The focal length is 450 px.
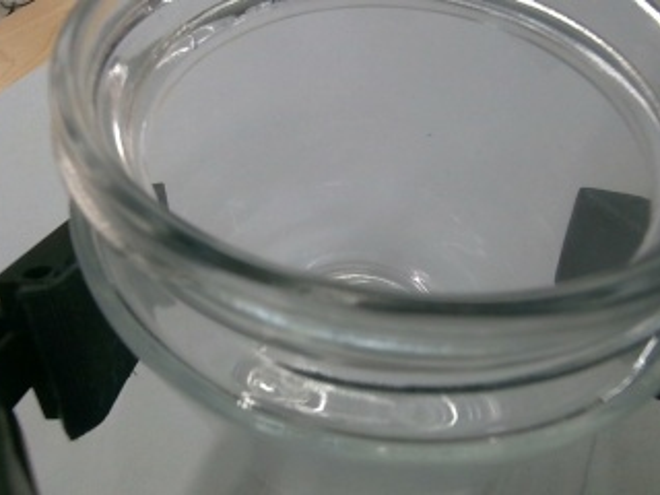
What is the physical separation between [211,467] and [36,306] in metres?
0.082

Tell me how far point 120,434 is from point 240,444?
0.134ft

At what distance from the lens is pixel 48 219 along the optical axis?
0.595ft

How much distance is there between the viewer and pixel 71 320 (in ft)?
0.237

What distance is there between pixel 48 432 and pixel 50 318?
89 millimetres

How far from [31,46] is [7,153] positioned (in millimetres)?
121

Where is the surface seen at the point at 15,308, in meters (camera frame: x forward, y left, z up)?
(0.072, 0.050, -0.010)

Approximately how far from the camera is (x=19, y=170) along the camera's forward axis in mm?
196

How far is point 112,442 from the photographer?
13.5 cm

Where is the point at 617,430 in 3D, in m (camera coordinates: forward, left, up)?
(0.133, -0.088, -0.056)

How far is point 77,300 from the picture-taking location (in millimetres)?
73

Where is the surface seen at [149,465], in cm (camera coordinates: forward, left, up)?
(13.1, 5.3, -6.4)

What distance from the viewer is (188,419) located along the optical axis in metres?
0.138

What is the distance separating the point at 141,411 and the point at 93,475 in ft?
0.067

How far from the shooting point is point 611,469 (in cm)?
12.7

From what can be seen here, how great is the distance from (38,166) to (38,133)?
0.071 ft

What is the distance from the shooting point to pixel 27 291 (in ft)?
0.228

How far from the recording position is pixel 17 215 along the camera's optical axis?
0.599 ft
